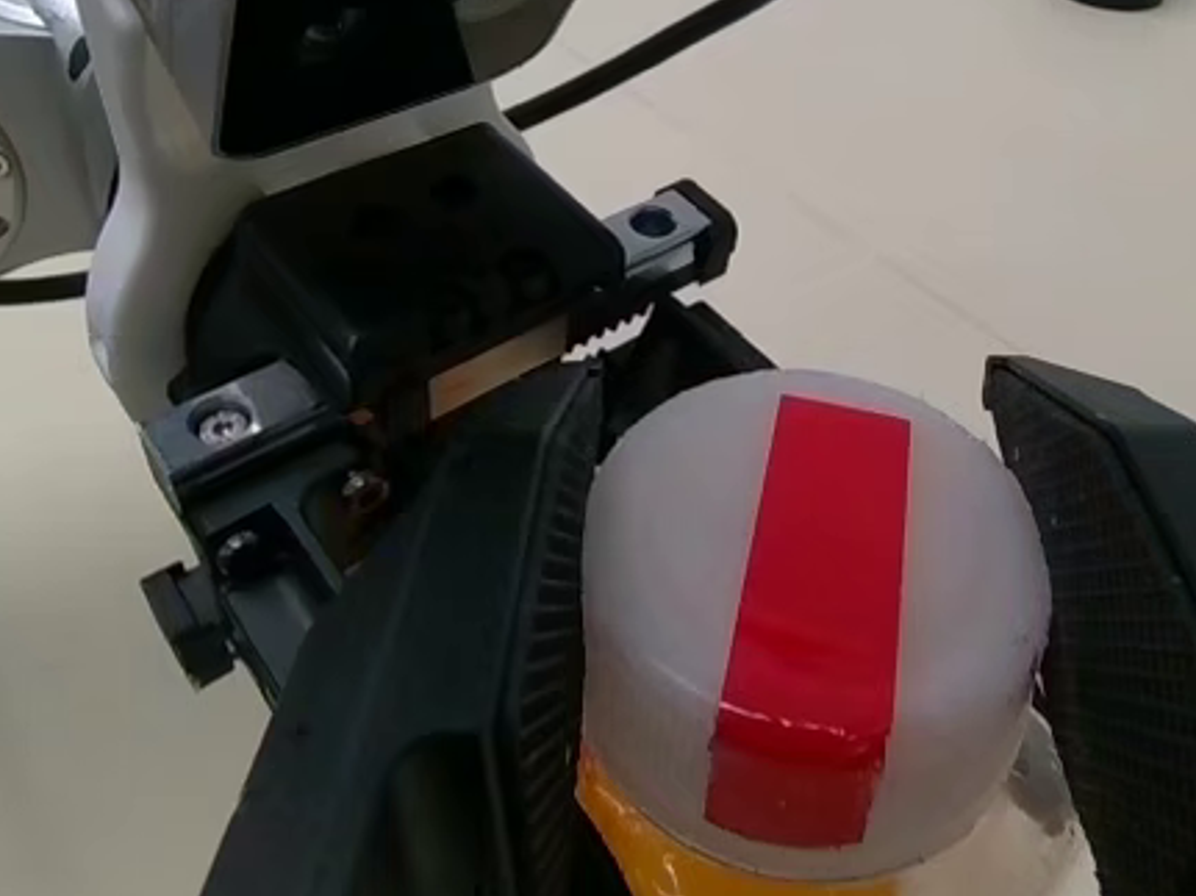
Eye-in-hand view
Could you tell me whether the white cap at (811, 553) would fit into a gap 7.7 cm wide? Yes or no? Yes.
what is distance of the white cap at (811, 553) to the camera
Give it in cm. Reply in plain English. The white cap at (811, 553) lies at roughly 8.1 cm from the camera.
